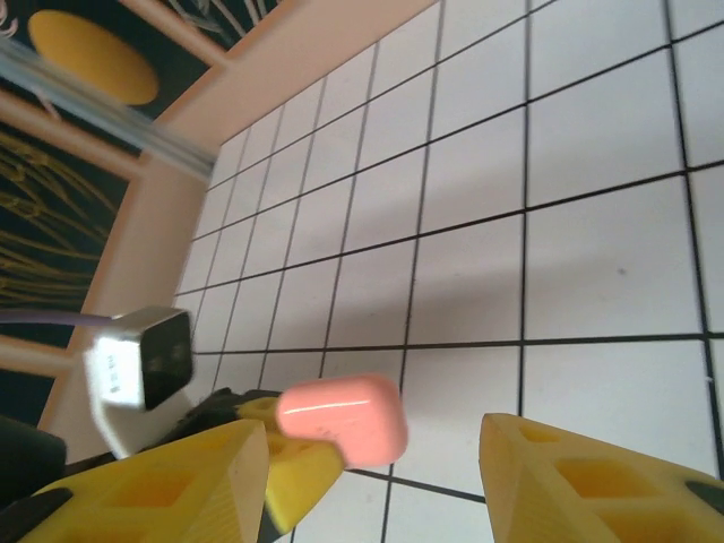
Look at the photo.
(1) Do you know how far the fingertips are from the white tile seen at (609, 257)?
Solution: approx. 243 millimetres
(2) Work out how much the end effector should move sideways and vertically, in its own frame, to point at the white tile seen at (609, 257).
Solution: 152 millimetres to the right and 41 millimetres down
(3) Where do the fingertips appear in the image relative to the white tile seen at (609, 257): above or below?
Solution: below
